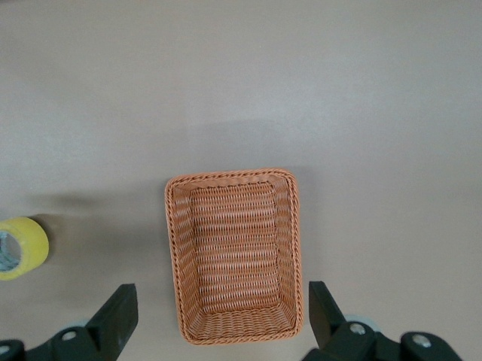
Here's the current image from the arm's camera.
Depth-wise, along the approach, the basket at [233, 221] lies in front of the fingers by 42 centimetres.
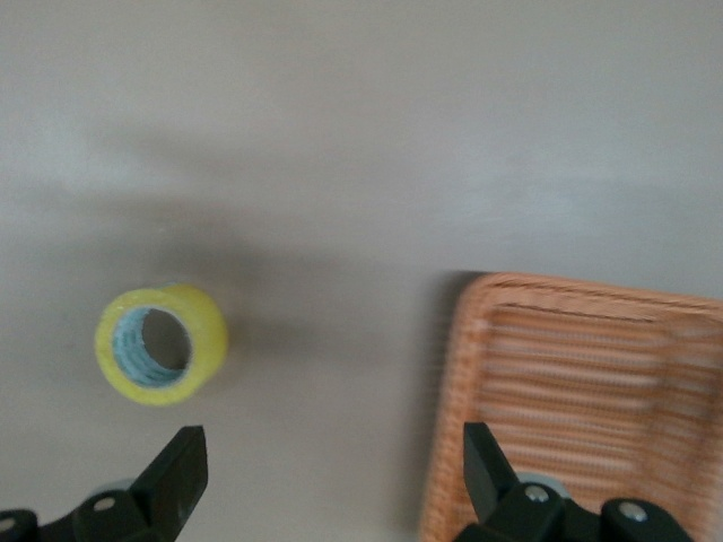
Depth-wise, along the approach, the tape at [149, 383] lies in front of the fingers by 21 centimetres.
